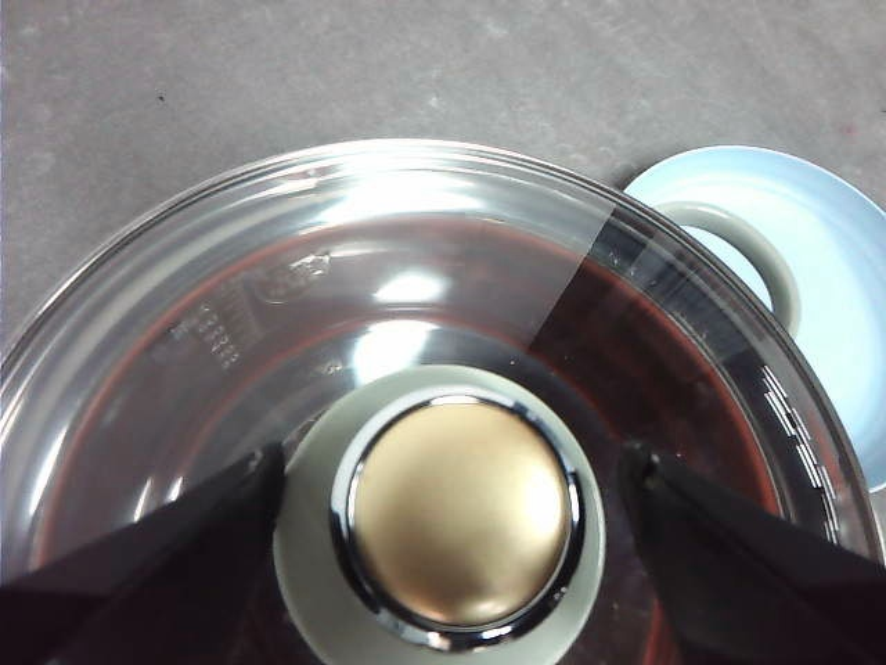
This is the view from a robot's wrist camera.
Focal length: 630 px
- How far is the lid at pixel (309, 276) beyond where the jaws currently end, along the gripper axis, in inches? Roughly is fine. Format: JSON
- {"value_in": 3}
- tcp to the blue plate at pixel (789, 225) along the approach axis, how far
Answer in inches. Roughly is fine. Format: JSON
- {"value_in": 11}
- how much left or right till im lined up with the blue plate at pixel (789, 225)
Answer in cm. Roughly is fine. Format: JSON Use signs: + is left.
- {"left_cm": -20}
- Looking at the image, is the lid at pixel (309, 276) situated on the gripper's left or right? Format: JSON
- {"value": "left"}
